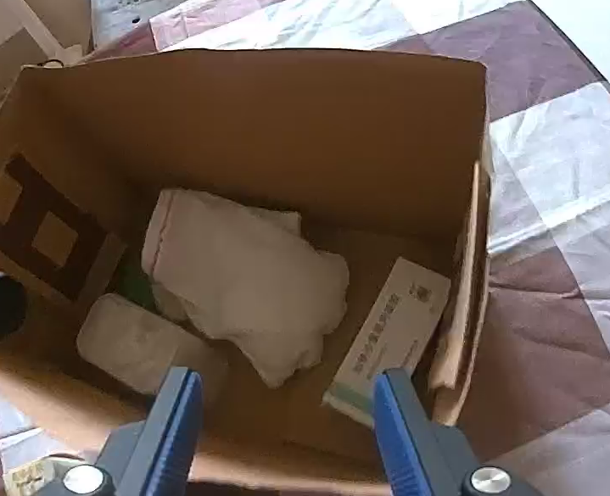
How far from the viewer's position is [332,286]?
0.977ft

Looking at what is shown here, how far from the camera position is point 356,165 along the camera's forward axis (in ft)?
0.81

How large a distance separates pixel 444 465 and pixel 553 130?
312 mm

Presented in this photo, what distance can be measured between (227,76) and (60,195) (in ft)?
0.43

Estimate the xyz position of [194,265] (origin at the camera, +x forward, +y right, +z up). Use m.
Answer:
(0.290, -0.062, -0.010)

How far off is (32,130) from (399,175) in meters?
0.19

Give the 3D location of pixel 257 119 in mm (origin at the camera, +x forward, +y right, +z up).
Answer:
(233, -22, 59)

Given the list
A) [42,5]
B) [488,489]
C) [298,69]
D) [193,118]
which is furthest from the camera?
[42,5]

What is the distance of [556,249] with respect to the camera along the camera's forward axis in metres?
0.30

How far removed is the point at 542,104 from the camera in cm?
34.1

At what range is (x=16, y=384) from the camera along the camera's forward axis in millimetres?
185

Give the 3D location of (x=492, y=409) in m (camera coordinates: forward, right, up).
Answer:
(0.274, 0.107, -0.092)

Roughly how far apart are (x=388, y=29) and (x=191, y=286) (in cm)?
26.7

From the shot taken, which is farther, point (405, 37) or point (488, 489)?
point (405, 37)

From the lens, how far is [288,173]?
273 mm

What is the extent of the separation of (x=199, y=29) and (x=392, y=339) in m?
0.34

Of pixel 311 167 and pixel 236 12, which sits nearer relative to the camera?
pixel 311 167

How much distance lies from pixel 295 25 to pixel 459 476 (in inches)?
16.45

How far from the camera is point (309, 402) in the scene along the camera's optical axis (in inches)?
11.61

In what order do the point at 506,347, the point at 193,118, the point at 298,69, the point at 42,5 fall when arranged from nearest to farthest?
the point at 298,69, the point at 193,118, the point at 506,347, the point at 42,5

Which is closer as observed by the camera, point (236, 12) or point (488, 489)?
point (488, 489)

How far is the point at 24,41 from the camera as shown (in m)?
0.99

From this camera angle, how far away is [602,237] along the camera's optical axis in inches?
11.62
